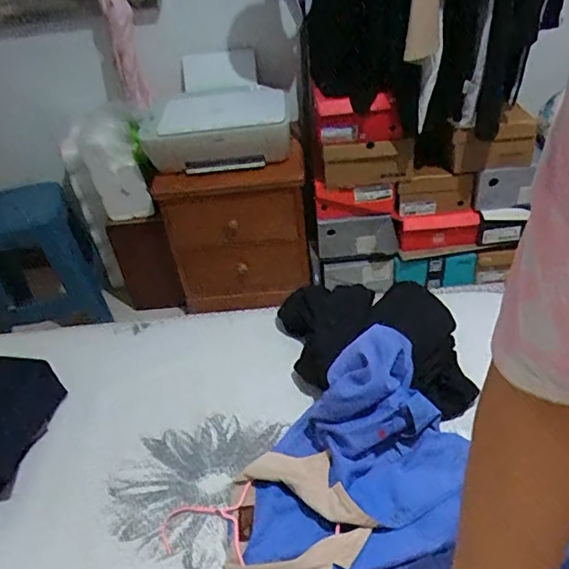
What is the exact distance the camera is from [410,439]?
76.1cm

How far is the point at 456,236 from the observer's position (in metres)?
1.581

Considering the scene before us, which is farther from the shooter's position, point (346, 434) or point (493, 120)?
point (493, 120)

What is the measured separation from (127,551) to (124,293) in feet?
4.208

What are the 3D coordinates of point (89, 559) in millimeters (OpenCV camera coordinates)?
(-268, 377, 737)

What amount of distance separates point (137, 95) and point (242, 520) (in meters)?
1.206

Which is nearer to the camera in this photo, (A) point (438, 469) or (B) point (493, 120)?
(A) point (438, 469)

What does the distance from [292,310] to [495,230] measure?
0.844 metres

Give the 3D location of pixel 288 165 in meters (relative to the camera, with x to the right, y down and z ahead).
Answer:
(0.011, -0.330, 1.497)

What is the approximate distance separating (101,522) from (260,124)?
1.092 meters

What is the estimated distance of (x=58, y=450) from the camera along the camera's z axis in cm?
89.5

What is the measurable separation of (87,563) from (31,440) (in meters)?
0.245

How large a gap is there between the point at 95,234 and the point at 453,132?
110.3 cm

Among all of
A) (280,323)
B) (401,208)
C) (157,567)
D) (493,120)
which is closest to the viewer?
(157,567)

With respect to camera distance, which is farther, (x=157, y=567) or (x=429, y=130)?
(x=429, y=130)

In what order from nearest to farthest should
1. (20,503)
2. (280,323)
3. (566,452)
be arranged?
(566,452) → (20,503) → (280,323)

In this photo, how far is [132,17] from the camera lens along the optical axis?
1353 millimetres

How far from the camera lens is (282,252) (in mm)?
1638

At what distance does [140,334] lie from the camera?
1048mm

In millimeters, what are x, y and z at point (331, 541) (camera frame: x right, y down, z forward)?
(58, 319, 668)

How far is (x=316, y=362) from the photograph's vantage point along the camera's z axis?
933 mm

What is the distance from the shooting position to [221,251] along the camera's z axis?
153.3cm

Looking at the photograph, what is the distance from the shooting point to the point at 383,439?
0.752 m
